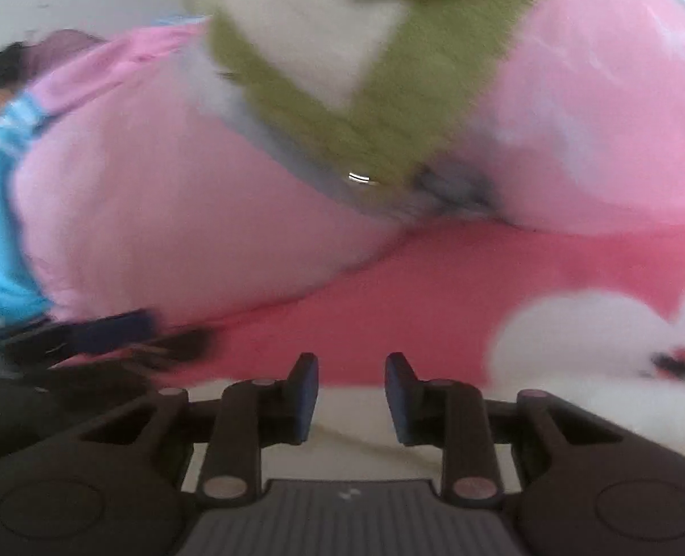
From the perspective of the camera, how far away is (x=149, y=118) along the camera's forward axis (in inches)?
11.68

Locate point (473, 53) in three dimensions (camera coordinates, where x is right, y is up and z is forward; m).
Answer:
(0.063, 0.108, 0.178)

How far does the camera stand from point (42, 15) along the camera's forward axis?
116.4cm

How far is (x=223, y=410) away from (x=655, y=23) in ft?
0.768

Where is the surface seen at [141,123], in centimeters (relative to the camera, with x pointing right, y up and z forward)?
(-16.1, 12.3, 29.8)

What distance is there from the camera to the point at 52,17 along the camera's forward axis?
120.9 centimetres

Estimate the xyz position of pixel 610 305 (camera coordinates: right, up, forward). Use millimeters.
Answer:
(151, -16, 206)

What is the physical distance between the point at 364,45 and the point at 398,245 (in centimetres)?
16.3

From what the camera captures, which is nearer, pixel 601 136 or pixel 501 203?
pixel 601 136

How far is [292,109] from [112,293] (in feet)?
0.651

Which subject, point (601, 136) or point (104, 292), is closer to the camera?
point (601, 136)

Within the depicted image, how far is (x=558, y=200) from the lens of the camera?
0.244 meters

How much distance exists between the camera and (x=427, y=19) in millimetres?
177

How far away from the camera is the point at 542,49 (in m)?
0.171

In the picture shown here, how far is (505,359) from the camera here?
0.210 meters

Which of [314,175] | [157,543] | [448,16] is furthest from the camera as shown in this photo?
[314,175]

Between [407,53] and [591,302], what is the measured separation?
0.169 meters

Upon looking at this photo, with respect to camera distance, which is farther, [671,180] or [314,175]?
[314,175]

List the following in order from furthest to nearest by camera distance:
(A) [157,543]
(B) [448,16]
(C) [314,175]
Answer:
(C) [314,175] → (B) [448,16] → (A) [157,543]

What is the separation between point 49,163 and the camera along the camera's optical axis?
0.321 meters

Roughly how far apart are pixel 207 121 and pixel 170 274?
0.111 m

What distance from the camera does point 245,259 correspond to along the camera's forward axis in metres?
0.285

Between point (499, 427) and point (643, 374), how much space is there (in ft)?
0.433
